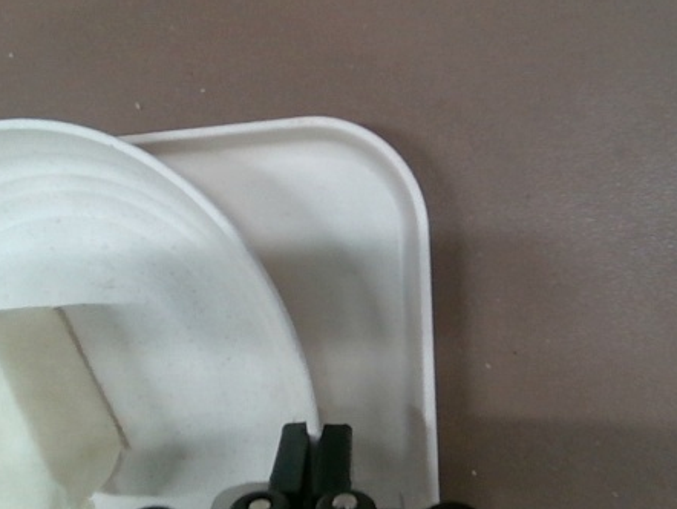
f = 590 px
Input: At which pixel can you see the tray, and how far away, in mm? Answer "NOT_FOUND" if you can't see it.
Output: (368, 201), 173 mm
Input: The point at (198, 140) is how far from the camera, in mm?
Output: About 184 mm
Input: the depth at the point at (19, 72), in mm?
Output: About 214 mm
